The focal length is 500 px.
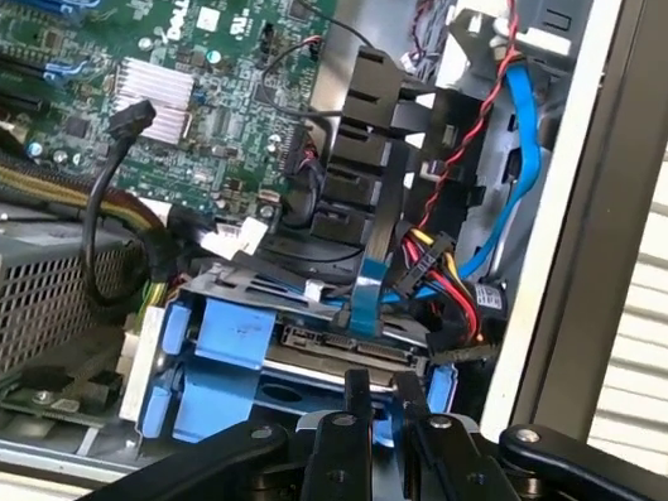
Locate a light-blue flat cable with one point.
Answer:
(527, 155)

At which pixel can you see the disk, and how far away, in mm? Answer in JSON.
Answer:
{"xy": [320, 345], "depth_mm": 197}

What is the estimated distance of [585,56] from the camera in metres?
0.181

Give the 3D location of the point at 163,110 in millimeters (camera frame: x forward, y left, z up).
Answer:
(309, 106, 87)

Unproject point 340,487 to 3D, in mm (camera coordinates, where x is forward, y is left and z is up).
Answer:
(81, -1, -39)

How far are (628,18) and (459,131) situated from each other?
0.085 meters

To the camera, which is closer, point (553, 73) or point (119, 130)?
point (553, 73)

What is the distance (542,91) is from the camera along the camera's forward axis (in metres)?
0.210

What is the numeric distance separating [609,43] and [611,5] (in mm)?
14

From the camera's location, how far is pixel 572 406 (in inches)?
7.32

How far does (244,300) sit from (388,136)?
118 millimetres

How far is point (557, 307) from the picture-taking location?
18.4cm

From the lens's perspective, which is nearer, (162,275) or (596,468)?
(596,468)

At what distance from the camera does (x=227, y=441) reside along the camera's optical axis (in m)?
0.099

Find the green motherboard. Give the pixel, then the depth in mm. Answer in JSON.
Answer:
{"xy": [230, 53], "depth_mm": 319}

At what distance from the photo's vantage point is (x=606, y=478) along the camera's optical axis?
86 mm

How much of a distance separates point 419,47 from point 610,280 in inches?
7.06

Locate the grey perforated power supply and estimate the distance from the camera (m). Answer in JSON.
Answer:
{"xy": [15, 306], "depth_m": 0.193}

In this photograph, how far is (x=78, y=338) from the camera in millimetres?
258

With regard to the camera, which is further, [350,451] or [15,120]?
[15,120]

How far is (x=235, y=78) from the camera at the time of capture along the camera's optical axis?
1.052 ft
